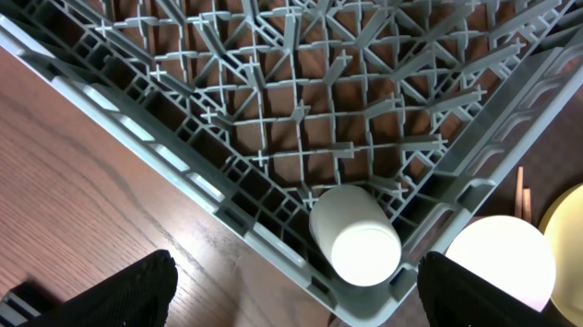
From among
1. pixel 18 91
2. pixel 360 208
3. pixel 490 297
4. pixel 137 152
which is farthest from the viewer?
pixel 18 91

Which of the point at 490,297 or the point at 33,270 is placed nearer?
the point at 490,297

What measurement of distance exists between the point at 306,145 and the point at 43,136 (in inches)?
11.28

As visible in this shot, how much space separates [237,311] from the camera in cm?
34.0

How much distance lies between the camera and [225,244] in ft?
1.103

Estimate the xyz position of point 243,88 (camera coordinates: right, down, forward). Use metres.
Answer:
(-0.052, -0.080, 0.320)

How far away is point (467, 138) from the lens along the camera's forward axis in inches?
12.30

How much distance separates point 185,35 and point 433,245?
314 mm

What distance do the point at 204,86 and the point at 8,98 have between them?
21.2 cm

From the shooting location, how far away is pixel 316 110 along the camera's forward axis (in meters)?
0.329

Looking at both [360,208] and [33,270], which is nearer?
[360,208]

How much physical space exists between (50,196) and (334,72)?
13.06 inches

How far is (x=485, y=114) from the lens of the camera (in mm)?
315

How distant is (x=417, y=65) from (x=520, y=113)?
0.103 meters

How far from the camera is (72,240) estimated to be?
1.085ft

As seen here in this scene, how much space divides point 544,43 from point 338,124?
0.788 ft

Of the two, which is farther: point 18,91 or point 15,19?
point 18,91

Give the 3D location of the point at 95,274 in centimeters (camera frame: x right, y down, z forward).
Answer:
(-21.9, 12.4, 33.3)

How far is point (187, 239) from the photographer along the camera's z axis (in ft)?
1.098

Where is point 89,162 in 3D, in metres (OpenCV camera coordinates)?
(-0.222, -0.001, 0.327)

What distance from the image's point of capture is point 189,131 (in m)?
0.313

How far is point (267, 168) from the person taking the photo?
12.61 inches

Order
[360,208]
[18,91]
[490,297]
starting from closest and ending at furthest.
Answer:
[490,297], [360,208], [18,91]
